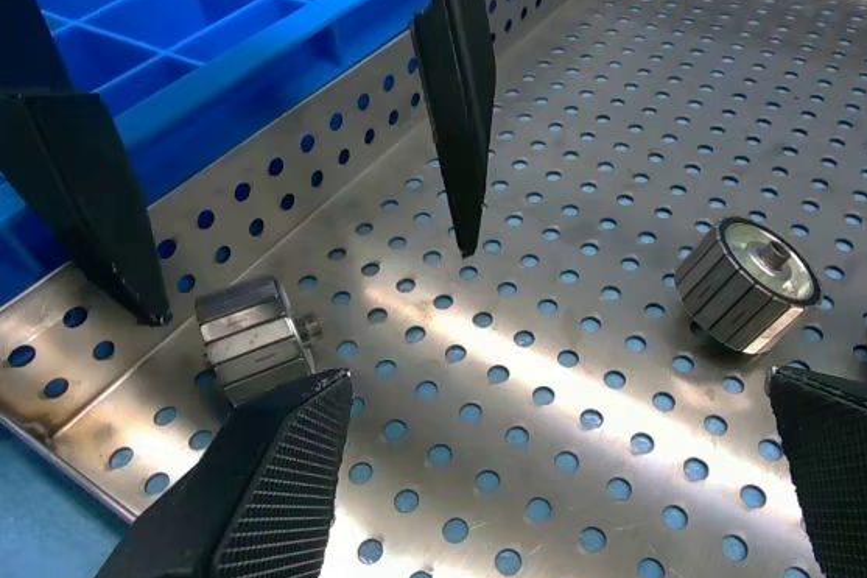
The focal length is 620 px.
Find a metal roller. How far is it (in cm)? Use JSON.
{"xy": [744, 282], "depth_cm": 16.7}
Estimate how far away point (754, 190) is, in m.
0.243
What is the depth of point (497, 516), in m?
0.159
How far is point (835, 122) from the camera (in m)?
0.271
